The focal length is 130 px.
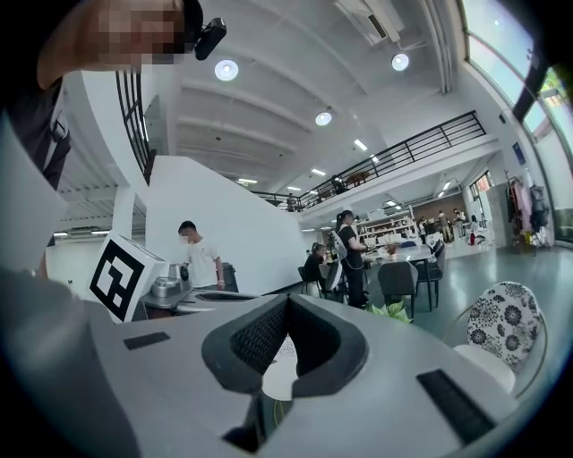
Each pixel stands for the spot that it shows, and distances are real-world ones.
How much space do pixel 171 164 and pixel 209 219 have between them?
1608mm

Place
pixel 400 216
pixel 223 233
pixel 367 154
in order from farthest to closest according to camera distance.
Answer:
1. pixel 367 154
2. pixel 400 216
3. pixel 223 233

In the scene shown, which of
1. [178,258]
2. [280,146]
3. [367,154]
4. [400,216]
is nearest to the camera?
[178,258]

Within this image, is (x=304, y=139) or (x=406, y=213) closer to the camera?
(x=406, y=213)

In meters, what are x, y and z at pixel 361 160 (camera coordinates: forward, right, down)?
(4.503, 2.850, -2.602)

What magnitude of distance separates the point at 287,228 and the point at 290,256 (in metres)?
0.799

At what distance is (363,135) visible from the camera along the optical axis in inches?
149.47

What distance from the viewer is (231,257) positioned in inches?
105.55

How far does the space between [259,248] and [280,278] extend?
96.4cm

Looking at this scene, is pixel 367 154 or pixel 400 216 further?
pixel 367 154

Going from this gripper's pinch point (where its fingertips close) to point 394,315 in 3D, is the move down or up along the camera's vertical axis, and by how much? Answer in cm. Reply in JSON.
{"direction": "down", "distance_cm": 17.0}

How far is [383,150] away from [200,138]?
624.3 cm

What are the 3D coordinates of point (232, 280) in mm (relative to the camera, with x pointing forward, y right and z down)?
(2147, -939, 900)

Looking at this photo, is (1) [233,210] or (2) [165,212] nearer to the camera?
(2) [165,212]

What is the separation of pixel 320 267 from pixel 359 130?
4.751 m

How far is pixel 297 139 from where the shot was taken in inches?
191.91

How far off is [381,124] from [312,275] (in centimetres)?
500.4

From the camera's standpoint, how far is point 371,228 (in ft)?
13.231

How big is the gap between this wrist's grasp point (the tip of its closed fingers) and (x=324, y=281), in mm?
2631

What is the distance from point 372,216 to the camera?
3866mm

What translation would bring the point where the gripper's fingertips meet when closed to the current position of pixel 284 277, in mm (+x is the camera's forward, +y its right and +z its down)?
(3290, -65, 1240)

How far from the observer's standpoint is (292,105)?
3.496 metres

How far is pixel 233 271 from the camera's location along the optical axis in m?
2.241

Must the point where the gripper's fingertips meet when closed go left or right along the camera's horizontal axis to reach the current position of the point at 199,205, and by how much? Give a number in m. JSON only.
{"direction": "left", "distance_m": 1.827}

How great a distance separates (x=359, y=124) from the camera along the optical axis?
11.954ft

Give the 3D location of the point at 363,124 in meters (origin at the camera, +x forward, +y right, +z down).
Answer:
(3.570, 2.615, -3.525)

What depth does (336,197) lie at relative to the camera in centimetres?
469.1
